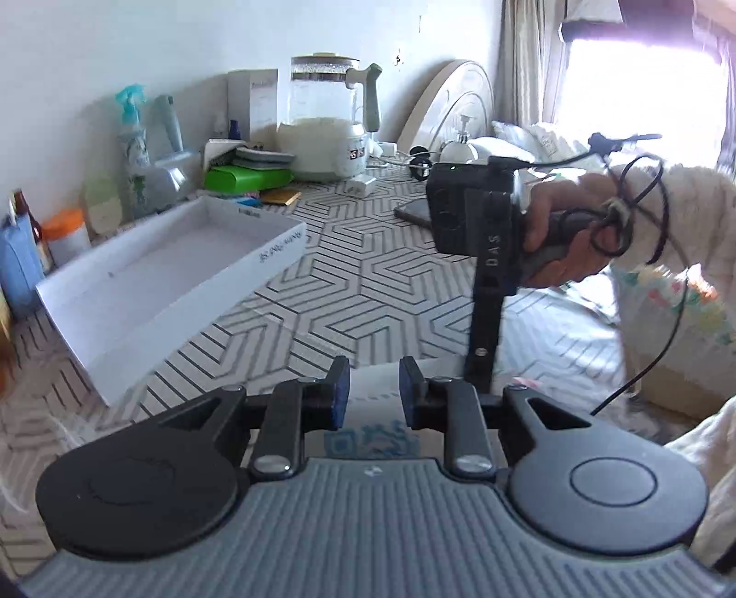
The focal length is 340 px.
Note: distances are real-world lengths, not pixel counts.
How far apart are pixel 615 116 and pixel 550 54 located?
0.72 m

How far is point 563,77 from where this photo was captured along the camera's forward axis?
210.4 cm

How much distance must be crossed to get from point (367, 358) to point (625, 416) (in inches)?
8.86

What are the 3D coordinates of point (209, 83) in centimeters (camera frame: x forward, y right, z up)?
(48.1, -28.8, 35.4)

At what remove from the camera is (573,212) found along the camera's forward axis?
0.23m

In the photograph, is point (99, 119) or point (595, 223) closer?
point (595, 223)

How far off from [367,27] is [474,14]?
114.7cm

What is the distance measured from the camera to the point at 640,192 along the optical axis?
0.711ft

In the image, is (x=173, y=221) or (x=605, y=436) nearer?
(x=605, y=436)

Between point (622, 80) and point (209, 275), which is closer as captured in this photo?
point (209, 275)

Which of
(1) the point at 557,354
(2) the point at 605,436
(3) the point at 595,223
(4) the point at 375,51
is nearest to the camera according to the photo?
(2) the point at 605,436

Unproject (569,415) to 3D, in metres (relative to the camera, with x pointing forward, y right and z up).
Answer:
(0.075, 0.052, -0.035)

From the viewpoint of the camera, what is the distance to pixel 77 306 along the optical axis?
0.27 meters

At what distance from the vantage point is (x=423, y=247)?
0.42 meters

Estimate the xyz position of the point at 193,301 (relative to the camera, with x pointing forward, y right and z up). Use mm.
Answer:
(252, -145, -14)

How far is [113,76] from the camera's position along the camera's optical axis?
0.32 meters

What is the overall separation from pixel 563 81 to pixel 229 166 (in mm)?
2822

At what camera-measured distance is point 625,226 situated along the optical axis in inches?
8.33

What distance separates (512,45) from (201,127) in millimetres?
2505

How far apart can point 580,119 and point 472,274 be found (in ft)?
9.08

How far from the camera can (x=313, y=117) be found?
55.9 centimetres

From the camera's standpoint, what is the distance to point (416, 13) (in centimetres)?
94.7

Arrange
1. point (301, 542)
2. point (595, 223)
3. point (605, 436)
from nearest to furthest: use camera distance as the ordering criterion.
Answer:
1. point (301, 542)
2. point (605, 436)
3. point (595, 223)
